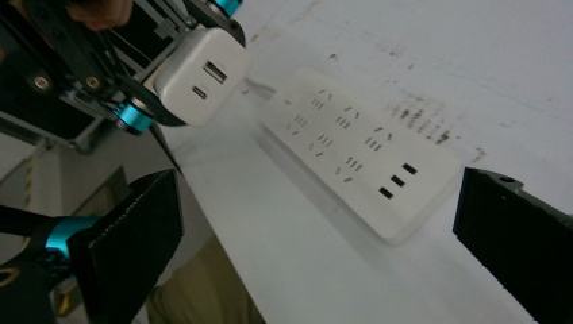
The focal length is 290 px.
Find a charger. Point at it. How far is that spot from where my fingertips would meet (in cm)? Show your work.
Where the fingertips would meet: pixel (309, 178), depth ≈ 11.2 cm
Charger: pixel (202, 74), depth ≈ 14.2 cm
Forward = object depth - fingertip depth = 14.2 - 11.2 = 3.0 cm
Right of the fingertips ≈ -4.9 cm
Down from the fingertips ≈ -4.9 cm
Distance = √(forward² + right² + down²) = √(3.0² + (-4.9)² + (-4.9)²) = 7.6 cm
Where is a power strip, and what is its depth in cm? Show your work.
Pixel: (387, 170)
Edges: (326, 183), (389, 116)
Apparent size = √((389 - 326)² + (183 - 116)²) = 92 px
Real size ≈ 8.6 cm
Distance from the camera = focal length · real size / apparent size = 290 · 8.6 / 92 = 27.1 cm
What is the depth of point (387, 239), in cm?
23.3
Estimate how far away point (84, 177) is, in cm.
201.9
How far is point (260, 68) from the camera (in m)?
0.441
